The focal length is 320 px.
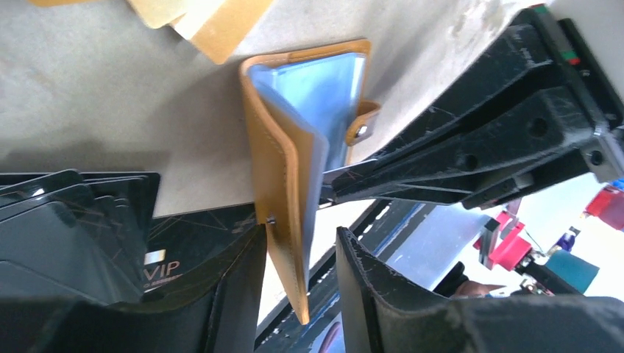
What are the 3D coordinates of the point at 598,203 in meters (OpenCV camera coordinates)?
(1.995, 0.170, 2.214)

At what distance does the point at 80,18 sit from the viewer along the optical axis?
0.329 feet

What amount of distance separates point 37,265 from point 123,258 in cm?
3.0

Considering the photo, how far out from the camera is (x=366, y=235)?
342mm

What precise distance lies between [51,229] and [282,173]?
0.275 ft

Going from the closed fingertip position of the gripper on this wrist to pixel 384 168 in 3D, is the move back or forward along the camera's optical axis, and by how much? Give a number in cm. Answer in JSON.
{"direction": "forward", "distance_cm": 2.6}

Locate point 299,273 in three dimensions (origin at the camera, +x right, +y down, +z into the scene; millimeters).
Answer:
(-7, 37, 126)

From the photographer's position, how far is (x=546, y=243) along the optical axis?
2202 millimetres

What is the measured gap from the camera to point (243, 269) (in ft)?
0.31

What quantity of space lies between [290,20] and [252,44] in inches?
0.89

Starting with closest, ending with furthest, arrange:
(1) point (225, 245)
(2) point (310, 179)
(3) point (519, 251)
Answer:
(2) point (310, 179) → (1) point (225, 245) → (3) point (519, 251)

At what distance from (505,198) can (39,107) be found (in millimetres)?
219

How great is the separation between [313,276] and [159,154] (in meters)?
0.23

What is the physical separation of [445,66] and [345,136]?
0.444 ft

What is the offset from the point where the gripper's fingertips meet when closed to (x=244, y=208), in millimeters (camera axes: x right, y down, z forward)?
(-38, -6, 52)

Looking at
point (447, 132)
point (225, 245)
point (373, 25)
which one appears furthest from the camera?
point (225, 245)

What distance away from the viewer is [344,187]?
18.7 centimetres

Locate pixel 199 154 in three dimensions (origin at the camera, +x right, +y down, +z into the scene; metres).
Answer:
(-0.059, -0.012, 0.157)

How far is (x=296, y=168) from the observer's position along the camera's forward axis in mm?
108

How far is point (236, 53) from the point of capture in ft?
0.46

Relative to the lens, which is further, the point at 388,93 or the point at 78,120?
the point at 388,93

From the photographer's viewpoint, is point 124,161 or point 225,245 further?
point 225,245

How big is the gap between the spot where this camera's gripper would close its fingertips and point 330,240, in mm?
160

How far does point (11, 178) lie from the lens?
100mm

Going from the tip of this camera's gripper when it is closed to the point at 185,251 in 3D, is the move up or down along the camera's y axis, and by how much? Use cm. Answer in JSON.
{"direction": "down", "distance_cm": 1.9}

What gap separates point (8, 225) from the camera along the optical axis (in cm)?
10.1

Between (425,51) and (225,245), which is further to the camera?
(425,51)
